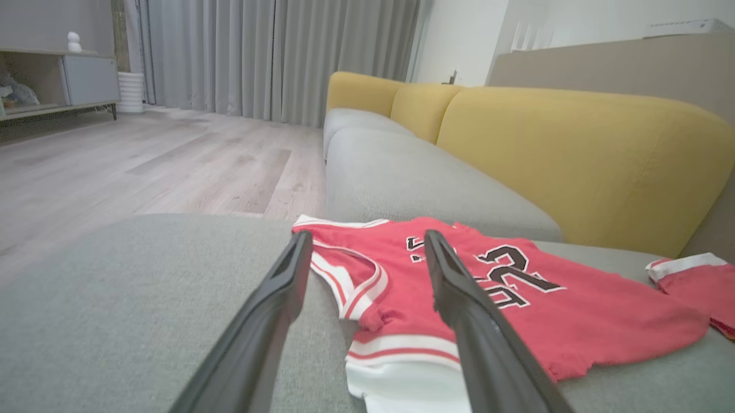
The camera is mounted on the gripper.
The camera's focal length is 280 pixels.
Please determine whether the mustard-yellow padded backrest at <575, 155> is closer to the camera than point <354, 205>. no
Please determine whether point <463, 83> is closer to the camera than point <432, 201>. no
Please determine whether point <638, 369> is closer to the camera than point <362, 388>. no
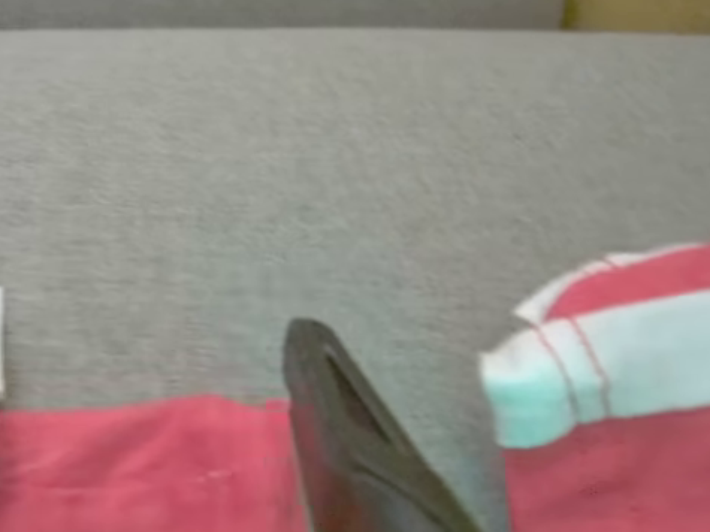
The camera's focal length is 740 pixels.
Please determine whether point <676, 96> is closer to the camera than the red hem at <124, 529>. no
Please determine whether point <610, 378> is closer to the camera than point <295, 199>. yes
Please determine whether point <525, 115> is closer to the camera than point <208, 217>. no
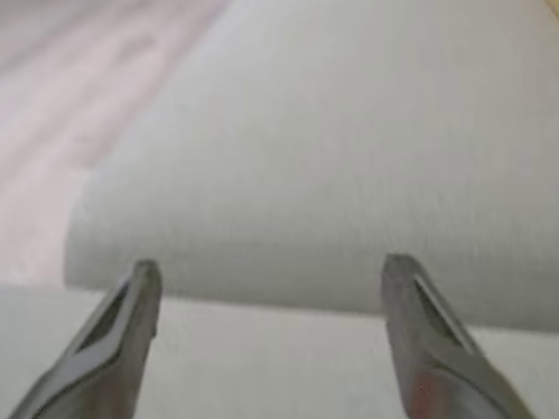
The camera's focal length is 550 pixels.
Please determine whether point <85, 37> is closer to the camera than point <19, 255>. no
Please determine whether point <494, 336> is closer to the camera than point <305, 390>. no
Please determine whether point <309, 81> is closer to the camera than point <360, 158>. no
